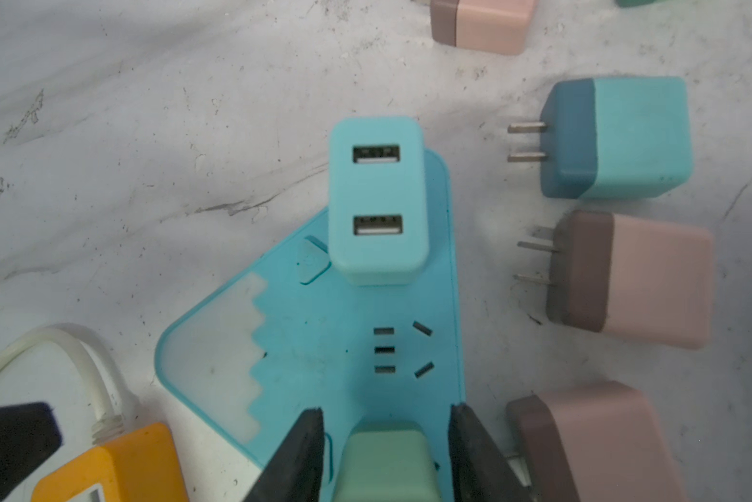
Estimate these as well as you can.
How does the arm need to move the fingertips, in the gripper frame, to reach the light-blue plug at pixel (377, 188)? (in inches) left 0.0 / up 2.4 / forward 0.6
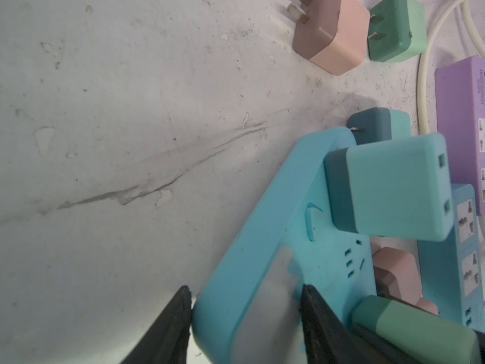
How does the arm need to move the fingertips, in the gripper frame, to reach the teal plug at pixel (396, 40)? (in inches) right 4.8 / up 4.2 / forward 5.3
